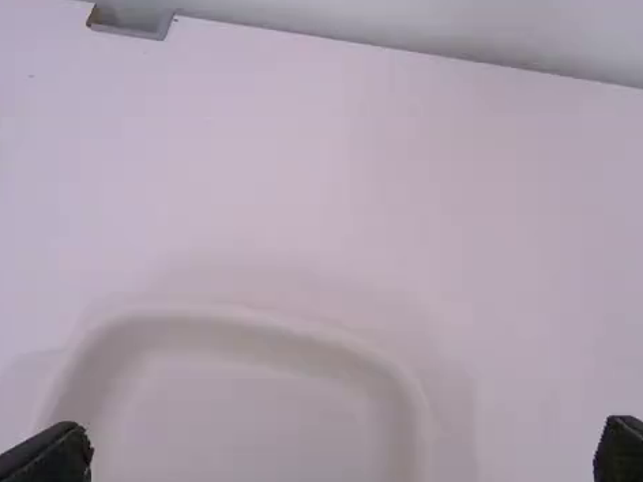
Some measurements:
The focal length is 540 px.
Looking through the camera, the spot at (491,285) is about 0.350 metres away.
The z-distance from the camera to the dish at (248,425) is 0.296 metres.
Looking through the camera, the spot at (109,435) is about 0.289 metres away.
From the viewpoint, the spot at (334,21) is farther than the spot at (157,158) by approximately 0.077 metres.
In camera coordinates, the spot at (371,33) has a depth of 0.463 metres.
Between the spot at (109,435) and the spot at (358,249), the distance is 0.184 metres.
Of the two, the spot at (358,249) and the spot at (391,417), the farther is the spot at (358,249).
